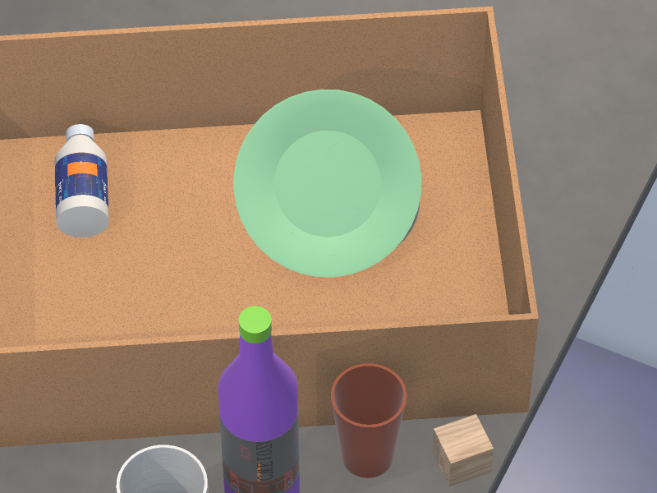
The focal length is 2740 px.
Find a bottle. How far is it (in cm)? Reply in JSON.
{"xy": [259, 413], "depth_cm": 257.7}
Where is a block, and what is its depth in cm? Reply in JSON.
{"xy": [462, 449], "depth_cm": 272.8}
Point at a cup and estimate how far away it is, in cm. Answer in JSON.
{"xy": [368, 416], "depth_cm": 276.5}
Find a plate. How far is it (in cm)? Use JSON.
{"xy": [327, 183], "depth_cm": 290.0}
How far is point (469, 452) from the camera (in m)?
2.727
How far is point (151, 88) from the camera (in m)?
2.958
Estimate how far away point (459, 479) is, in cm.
275.2
